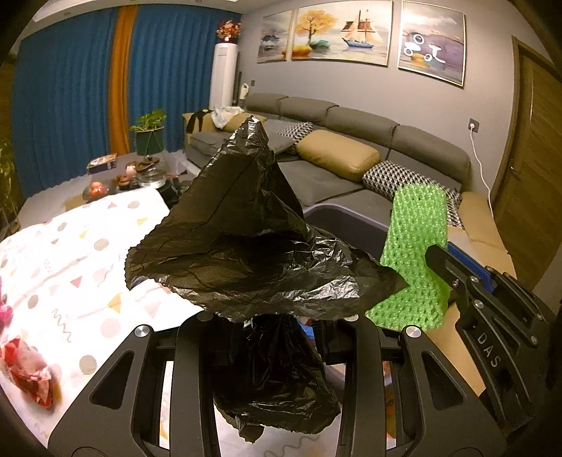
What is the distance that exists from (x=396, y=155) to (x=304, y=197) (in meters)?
0.868

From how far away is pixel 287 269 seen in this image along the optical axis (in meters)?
0.071

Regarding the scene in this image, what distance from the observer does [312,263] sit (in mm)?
73

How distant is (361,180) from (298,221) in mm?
1457

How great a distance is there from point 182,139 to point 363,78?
2.629 meters

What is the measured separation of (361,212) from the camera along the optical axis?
1.050m

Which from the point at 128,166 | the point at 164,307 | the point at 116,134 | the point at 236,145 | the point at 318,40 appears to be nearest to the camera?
the point at 236,145

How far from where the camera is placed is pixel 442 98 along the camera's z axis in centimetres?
108.3

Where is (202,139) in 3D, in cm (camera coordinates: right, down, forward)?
(-78.8, -87.1, 201.1)

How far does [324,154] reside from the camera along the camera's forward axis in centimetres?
152.6

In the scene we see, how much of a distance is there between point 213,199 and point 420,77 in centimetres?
198.0

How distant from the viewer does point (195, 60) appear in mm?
2313

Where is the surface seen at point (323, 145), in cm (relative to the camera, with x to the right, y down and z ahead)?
(34.7, -60.6, 155.5)

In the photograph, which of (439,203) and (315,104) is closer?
(439,203)

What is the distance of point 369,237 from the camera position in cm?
32.3

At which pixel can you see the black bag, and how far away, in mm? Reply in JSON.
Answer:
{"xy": [246, 252], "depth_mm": 72}

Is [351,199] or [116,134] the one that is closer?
[351,199]

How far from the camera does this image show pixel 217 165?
6.1 centimetres
